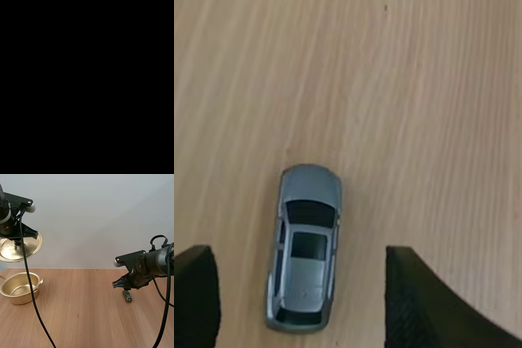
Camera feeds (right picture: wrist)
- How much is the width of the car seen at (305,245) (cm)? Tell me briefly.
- Just about 2.5 cm.
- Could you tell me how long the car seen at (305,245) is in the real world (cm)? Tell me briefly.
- Best guess, 6.7 cm.
